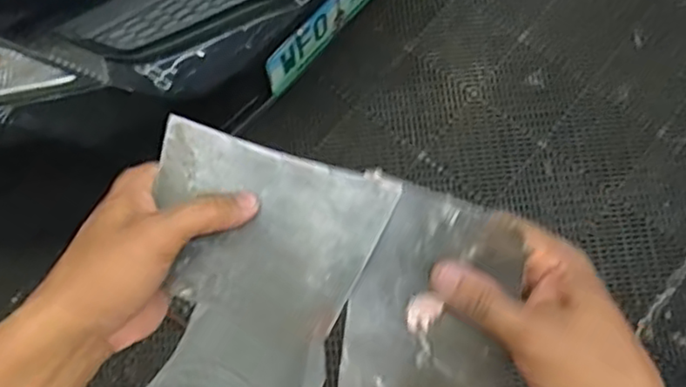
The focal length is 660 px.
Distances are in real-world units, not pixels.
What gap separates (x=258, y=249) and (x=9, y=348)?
0.140 meters

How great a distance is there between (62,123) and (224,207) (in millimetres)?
751

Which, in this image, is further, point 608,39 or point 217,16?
point 608,39

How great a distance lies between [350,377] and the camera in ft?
1.314

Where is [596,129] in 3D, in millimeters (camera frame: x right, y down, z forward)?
(605, -153, 1571)

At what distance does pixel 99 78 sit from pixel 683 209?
1.283 m

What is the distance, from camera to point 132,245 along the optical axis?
0.346 m

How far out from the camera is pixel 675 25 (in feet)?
5.434

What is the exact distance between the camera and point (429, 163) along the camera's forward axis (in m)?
1.570

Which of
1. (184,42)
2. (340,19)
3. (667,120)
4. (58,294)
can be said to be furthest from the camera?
(667,120)

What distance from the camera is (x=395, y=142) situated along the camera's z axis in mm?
1579

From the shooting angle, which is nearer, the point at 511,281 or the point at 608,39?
the point at 511,281

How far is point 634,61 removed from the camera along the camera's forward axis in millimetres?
1625

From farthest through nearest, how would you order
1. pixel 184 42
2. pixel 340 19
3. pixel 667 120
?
pixel 667 120
pixel 340 19
pixel 184 42

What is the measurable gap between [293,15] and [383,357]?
85.7cm

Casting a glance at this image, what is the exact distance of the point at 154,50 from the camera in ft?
3.378

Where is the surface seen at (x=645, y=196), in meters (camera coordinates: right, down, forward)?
(0.700, 0.007, 1.525)

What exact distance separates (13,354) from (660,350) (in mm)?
1432

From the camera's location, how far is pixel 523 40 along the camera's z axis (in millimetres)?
1640

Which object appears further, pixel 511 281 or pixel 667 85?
pixel 667 85

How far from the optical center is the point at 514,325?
0.353 meters

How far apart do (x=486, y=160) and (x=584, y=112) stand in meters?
0.269

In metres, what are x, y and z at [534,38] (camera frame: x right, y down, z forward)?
(0.479, -0.386, 1.645)
